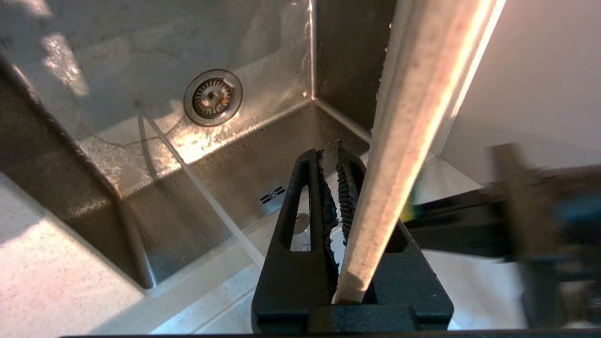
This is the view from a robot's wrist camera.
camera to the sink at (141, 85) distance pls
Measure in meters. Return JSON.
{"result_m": 0.478}
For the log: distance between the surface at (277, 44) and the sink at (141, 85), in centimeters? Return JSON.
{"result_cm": 25.6}
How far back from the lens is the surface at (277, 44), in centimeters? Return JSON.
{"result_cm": 58.1}
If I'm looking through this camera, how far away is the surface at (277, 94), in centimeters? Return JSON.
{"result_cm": 66.0}
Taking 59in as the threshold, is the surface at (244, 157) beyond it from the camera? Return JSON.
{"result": false}
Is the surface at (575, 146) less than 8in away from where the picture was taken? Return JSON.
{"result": false}
